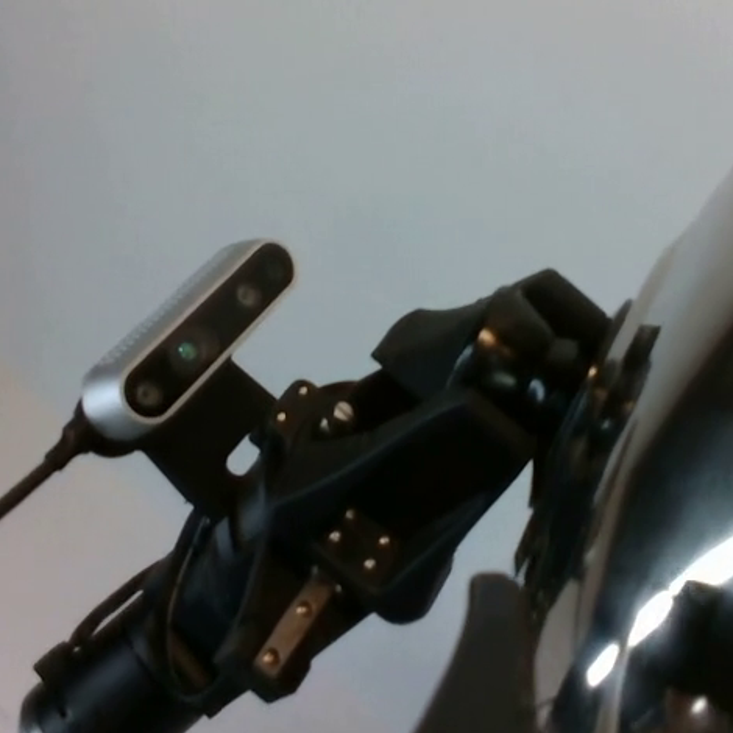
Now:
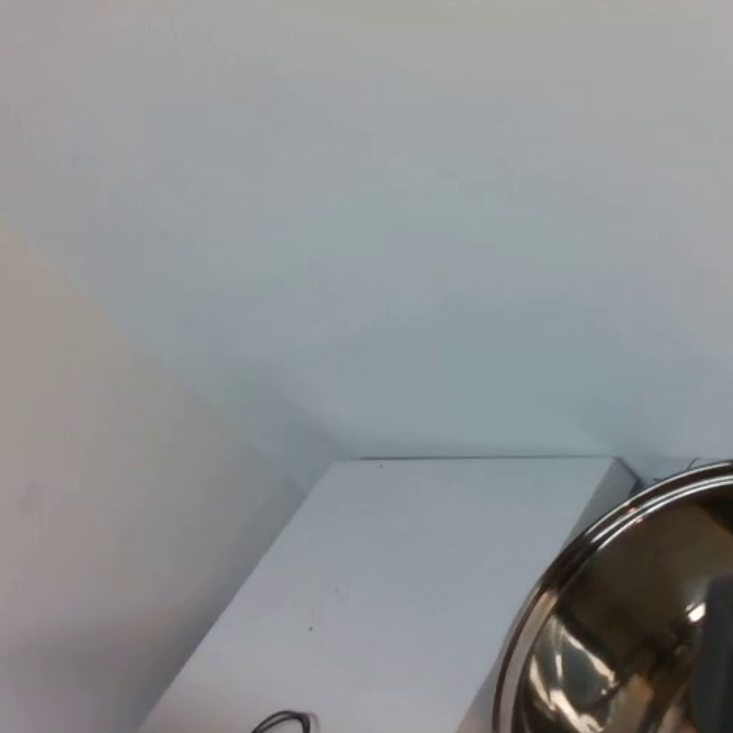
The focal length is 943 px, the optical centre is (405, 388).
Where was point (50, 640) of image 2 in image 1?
out of view
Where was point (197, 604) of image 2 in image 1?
out of view
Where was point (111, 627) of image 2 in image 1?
out of view
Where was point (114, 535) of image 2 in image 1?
out of view
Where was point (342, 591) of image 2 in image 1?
out of view
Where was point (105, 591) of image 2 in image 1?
out of view
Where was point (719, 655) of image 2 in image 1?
on the gripper
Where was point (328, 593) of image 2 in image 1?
out of view
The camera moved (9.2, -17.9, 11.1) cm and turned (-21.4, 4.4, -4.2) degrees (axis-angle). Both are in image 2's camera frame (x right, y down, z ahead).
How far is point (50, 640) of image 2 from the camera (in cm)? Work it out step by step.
Same point in image 1: out of view, so can't triangulate
Depth ~ 137.3 cm
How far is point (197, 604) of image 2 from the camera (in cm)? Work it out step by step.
Same point in image 1: out of view, so can't triangulate
Depth ~ 149.5 cm
